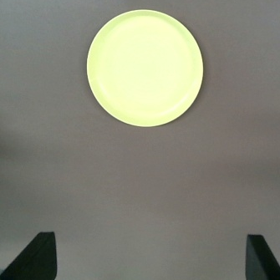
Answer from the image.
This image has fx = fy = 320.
Prompt: In the wrist view, how should the gripper be shifted to sit in line with the yellow plate at [146, 68]? Roughly is fine. Answer in a sentence.
Response: To aim the arm at the yellow plate at [146, 68], jog it 33 mm left and 109 mm up.

Prompt: Forward gap along the gripper's pointing direction between gripper tips and the yellow plate at [146, 68]? Roughly is fine. Answer in a sentence.
Response: Projected onto the approach axis, the distance from the fingertips to the yellow plate at [146, 68] comes to 374 mm.

